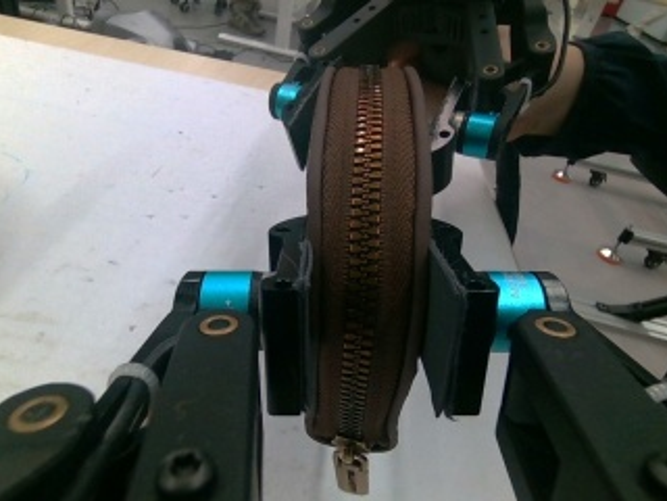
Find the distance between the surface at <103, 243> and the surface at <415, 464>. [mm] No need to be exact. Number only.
184
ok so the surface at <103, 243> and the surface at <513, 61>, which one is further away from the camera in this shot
surface at <103, 243>
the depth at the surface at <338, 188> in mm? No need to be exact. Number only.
88
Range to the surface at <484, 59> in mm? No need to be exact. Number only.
168
